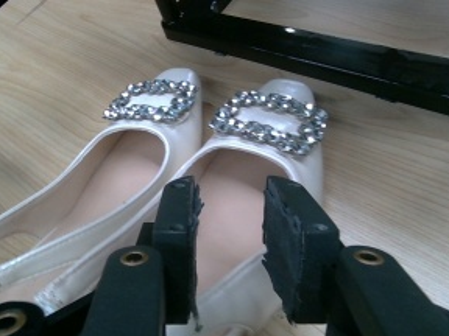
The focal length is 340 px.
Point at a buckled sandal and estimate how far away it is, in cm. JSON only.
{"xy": [127, 182], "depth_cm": 22.8}
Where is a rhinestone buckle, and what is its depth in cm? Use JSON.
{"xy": [292, 143], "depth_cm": 16.3}
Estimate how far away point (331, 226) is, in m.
0.08
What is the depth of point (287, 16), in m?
0.27
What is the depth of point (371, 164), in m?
0.19
